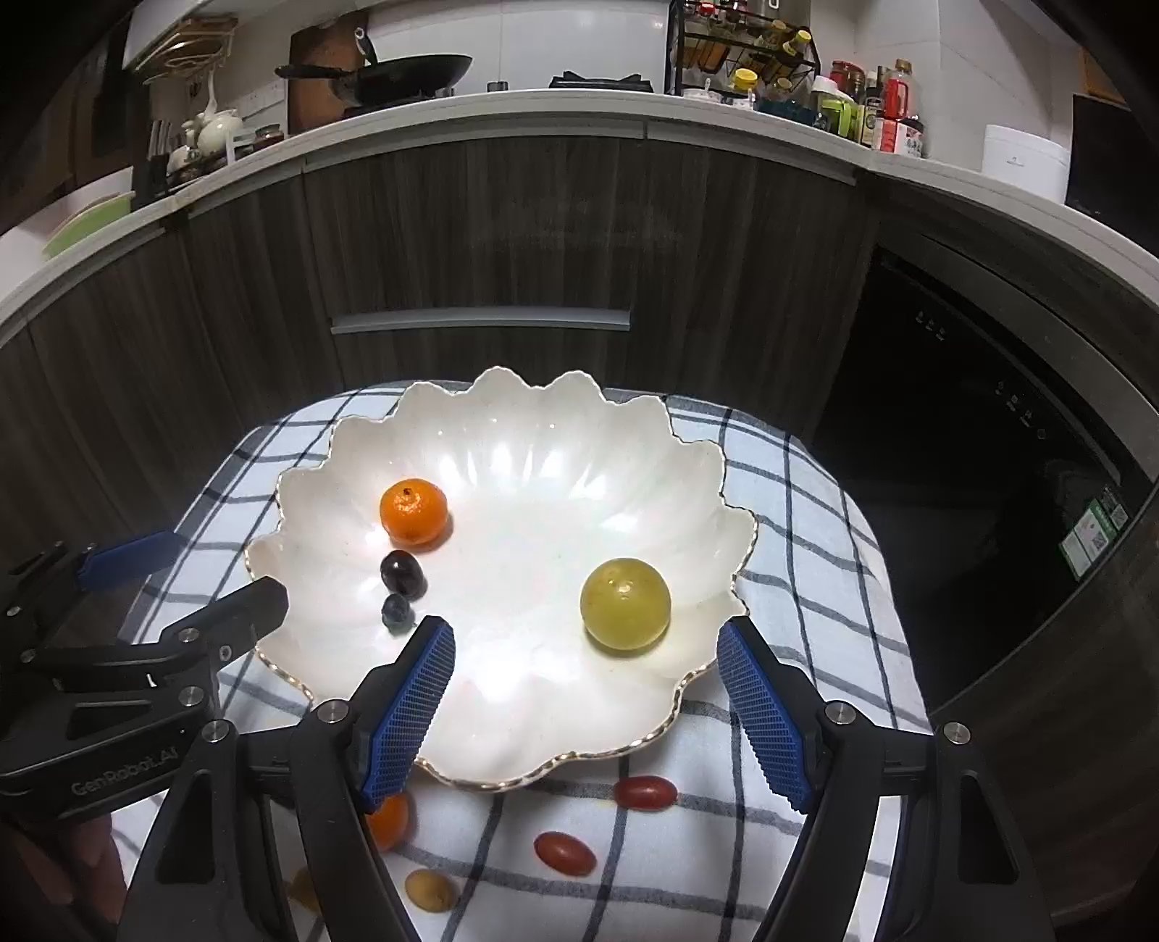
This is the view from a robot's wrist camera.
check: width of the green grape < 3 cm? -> No
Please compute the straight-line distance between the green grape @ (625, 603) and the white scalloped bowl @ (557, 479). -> 13.6 cm
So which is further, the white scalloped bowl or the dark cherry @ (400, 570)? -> The white scalloped bowl
